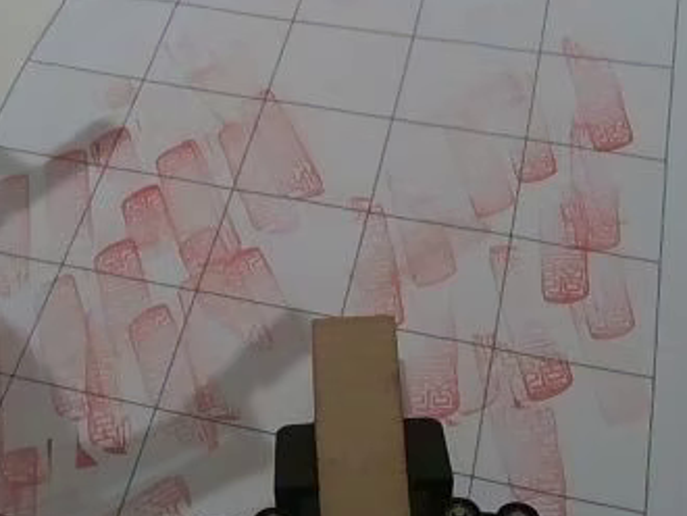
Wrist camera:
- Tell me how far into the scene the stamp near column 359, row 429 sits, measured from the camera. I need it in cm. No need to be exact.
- around 16 cm
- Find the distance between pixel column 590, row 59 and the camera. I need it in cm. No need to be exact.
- around 24 cm
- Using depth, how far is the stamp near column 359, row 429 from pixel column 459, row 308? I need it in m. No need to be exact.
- around 0.06 m
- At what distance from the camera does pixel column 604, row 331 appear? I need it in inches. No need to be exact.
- around 8 in
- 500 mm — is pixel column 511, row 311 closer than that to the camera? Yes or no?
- yes
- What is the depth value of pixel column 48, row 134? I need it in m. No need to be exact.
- around 0.25 m
